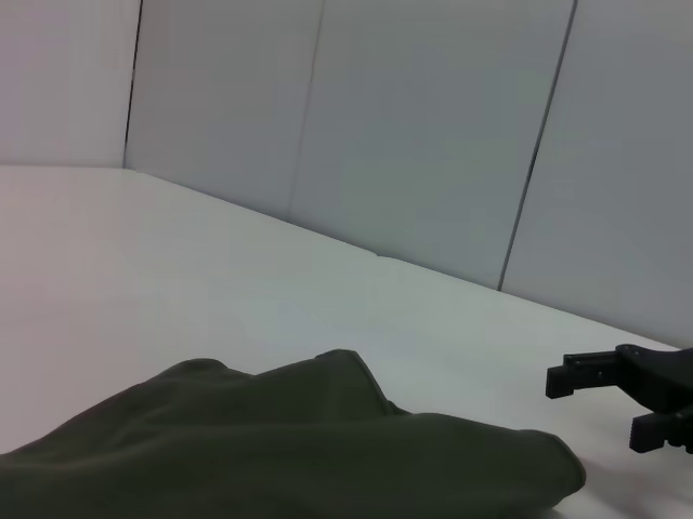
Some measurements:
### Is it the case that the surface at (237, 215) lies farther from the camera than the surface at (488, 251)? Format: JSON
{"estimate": true}

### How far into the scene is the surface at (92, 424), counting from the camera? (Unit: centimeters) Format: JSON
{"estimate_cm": 38.4}

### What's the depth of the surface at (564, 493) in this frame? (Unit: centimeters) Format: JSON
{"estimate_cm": 41.5}

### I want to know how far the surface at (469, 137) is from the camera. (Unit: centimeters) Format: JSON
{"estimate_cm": 92.6}

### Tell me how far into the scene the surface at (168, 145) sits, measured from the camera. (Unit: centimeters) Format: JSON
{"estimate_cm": 122.3}

